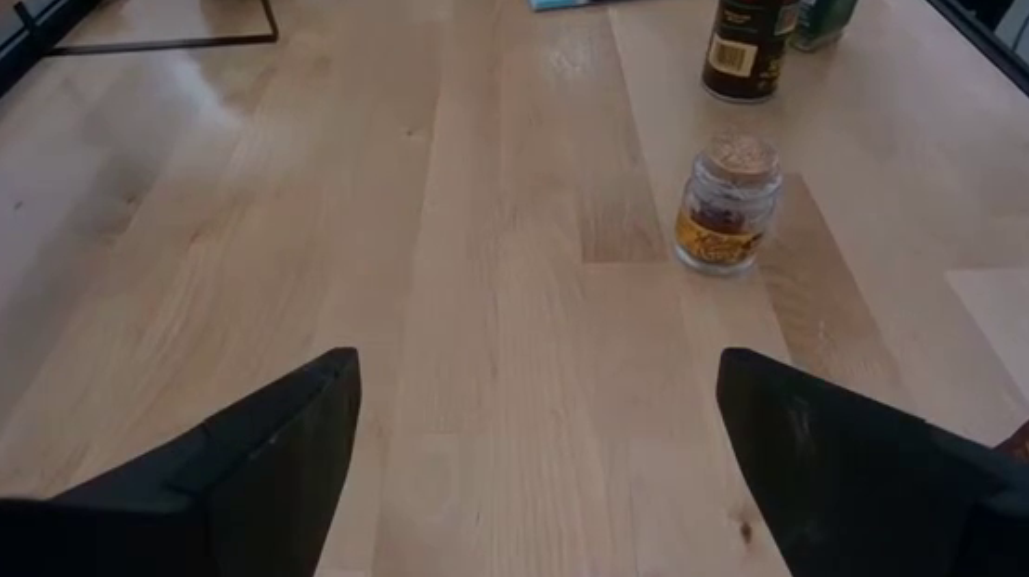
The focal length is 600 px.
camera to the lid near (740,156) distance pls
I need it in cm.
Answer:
26 cm
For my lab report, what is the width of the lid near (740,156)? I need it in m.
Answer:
0.03 m
